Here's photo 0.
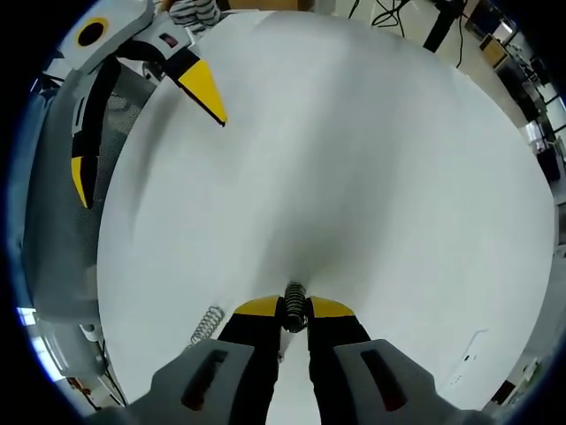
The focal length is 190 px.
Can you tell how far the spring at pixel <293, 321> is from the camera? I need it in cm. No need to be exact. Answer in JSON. {"estimate_cm": 9}
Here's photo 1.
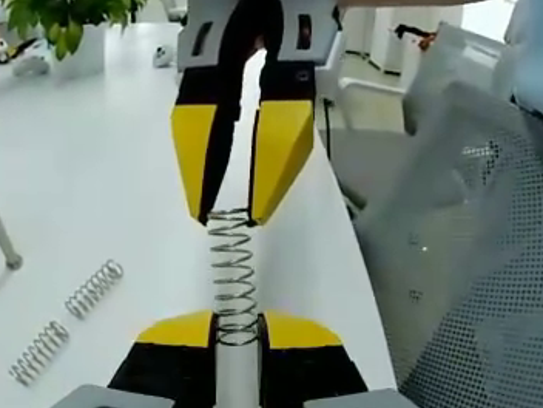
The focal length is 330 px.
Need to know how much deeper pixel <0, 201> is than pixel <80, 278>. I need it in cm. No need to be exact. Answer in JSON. {"estimate_cm": 5}
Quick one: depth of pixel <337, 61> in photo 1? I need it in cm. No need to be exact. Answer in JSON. {"estimate_cm": 13}
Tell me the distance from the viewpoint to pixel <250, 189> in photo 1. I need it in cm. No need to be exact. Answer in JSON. {"estimate_cm": 12}
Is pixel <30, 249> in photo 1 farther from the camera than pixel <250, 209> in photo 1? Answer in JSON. {"estimate": true}
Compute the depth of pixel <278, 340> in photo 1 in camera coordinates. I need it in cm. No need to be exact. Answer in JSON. {"estimate_cm": 9}
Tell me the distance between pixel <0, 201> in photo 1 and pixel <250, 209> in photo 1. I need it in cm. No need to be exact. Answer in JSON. {"estimate_cm": 32}
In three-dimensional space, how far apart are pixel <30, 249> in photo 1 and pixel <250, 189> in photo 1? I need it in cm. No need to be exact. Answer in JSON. {"estimate_cm": 23}
